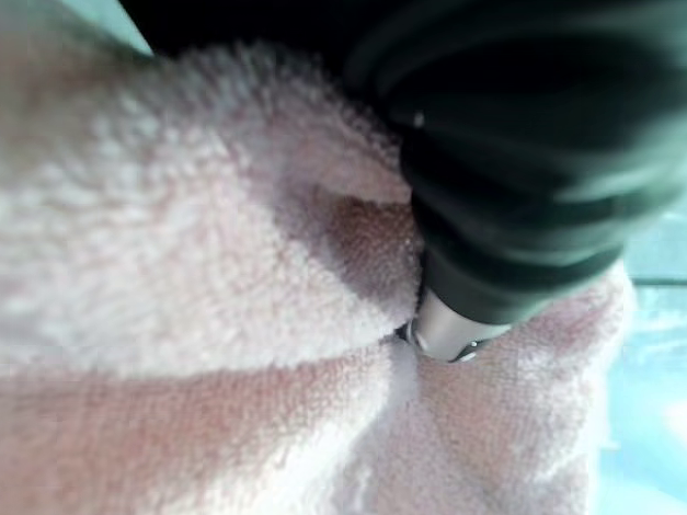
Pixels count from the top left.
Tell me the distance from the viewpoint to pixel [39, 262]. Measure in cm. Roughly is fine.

That's 7 centimeters.

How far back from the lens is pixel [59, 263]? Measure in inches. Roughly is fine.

About 3 inches.

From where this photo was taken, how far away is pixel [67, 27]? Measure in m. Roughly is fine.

Roughly 0.07 meters.

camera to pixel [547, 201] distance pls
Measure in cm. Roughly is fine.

The camera is 7 centimeters from pixel [547, 201].

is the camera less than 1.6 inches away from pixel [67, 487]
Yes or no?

no

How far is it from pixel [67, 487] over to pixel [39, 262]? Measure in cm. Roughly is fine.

Straight line: 6 centimeters.

